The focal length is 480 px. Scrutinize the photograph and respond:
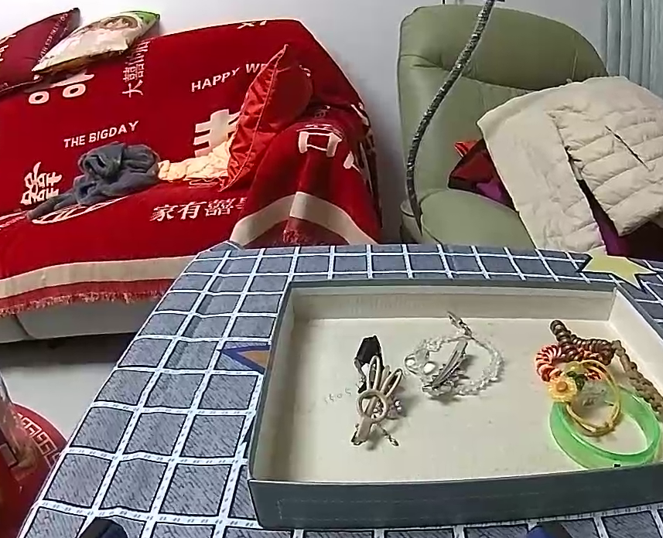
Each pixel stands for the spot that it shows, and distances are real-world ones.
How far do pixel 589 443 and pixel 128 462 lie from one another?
0.27 meters

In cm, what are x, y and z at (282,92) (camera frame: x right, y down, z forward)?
(-11.9, -45.7, 115.9)

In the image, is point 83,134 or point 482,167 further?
point 83,134

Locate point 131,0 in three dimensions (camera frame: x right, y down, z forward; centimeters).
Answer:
(-79.8, -118.6, 166.1)

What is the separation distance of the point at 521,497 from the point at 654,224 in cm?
74.0

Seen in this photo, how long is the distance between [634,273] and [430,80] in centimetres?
93.2

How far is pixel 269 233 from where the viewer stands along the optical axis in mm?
1015

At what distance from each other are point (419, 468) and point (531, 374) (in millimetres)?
125

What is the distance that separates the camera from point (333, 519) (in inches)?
7.88

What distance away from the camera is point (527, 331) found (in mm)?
366

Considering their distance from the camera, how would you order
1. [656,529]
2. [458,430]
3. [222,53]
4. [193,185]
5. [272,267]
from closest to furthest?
[656,529] < [458,430] < [272,267] < [193,185] < [222,53]

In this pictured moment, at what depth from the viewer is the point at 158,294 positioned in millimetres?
1108

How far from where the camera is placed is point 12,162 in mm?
1572

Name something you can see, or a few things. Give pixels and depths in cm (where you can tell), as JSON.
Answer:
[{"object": "red-covered sofa", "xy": [106, 183], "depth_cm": 129.1}, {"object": "grey-blue tray", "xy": [483, 502], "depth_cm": 19.3}, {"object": "green bangle", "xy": [649, 433]}, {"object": "beige hair clip", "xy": [373, 398], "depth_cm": 27.6}]

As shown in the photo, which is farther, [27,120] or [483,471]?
[27,120]

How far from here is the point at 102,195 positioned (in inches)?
49.27

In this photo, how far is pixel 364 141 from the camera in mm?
1605

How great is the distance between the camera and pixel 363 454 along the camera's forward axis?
0.25 metres
